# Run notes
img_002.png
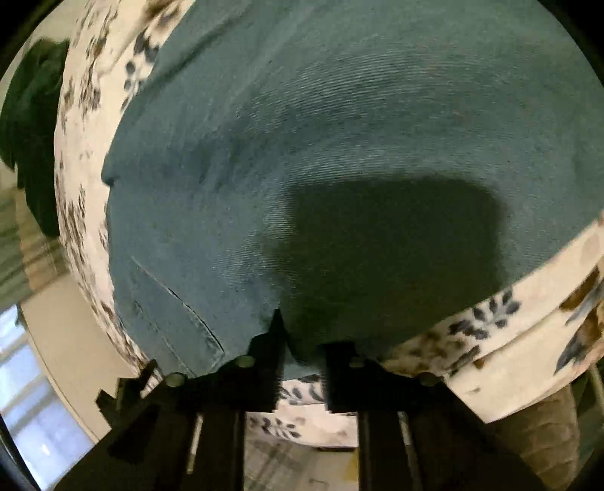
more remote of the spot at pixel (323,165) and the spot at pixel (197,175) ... The spot at pixel (197,175).
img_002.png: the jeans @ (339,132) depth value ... 72 mm.
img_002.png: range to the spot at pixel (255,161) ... 92 mm.
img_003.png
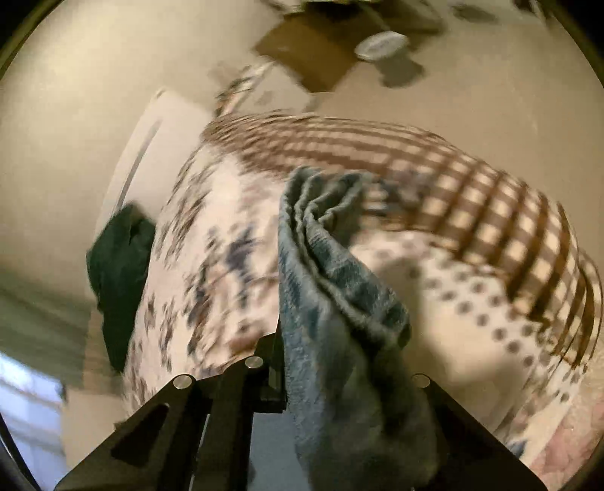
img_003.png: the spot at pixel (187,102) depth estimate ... 1213 mm.
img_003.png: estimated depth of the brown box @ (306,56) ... 1118 mm.
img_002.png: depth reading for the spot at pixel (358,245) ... 81 mm.
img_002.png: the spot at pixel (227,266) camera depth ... 120 mm.
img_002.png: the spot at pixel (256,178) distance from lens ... 94 mm.
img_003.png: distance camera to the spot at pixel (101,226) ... 1225 mm.
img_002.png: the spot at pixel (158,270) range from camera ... 159 mm.
